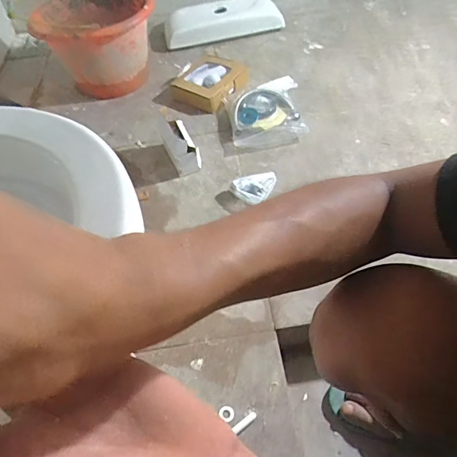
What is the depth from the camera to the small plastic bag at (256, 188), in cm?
79.1
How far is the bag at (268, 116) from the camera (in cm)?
94.1
